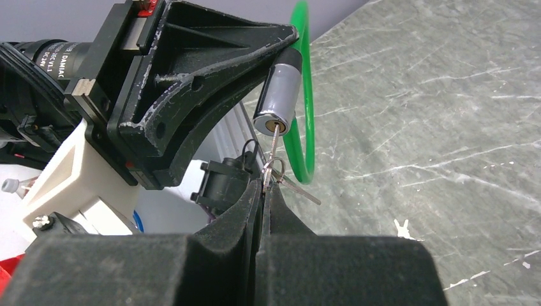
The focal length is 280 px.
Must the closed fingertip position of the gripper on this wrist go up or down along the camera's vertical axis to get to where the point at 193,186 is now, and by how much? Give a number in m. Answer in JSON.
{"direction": "down", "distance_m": 0.032}

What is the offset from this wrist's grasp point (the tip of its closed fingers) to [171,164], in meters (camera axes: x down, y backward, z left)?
(-0.012, -0.001, 0.051)

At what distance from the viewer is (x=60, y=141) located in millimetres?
152

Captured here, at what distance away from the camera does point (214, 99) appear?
0.17 metres

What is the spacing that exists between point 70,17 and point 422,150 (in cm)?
59.4

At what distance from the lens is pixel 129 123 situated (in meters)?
0.12

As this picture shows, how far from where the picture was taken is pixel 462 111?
41.6 centimetres

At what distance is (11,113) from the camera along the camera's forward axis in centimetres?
14.1

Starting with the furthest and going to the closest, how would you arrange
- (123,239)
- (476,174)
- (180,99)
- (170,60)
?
(476,174) > (170,60) > (180,99) > (123,239)

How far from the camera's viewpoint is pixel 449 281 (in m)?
0.35

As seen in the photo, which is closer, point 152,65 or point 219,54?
point 152,65

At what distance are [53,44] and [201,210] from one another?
476 mm

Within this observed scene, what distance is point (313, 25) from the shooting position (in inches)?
23.64

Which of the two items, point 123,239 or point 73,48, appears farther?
point 73,48

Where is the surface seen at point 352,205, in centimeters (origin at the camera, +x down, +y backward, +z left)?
(8.7, -44.7, -12.4)

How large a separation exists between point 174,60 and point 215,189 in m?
0.27

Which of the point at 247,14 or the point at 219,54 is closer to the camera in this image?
the point at 219,54

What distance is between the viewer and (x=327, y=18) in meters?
0.60

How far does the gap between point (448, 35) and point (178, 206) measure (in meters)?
0.62

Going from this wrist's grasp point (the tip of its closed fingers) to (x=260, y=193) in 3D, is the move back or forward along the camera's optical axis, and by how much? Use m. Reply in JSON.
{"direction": "back", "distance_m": 0.028}

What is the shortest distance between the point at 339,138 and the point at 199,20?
368mm

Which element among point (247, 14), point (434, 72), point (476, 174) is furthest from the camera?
point (247, 14)

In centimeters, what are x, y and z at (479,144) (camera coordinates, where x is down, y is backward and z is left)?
(-1.1, -39.2, -29.1)

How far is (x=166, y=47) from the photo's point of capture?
0.15 metres

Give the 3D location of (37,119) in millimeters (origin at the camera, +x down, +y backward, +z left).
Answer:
(-17, -143, 125)

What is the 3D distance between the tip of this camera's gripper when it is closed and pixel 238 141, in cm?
46.5

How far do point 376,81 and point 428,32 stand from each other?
12.3 cm
